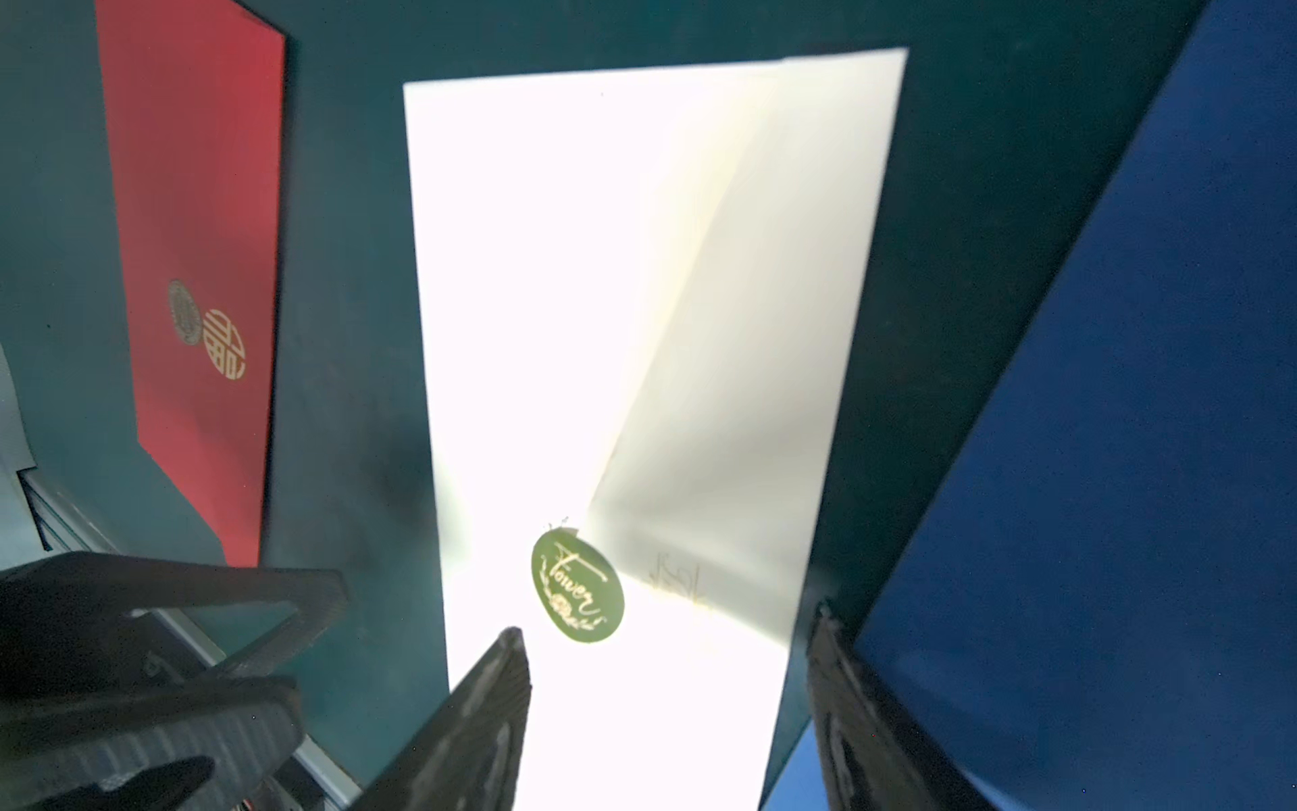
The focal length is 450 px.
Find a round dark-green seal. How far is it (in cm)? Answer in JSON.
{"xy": [574, 576], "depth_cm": 12.2}
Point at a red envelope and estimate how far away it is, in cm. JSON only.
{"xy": [191, 57], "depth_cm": 14.6}
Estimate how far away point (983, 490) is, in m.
0.075
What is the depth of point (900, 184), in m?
0.071
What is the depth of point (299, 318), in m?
0.154
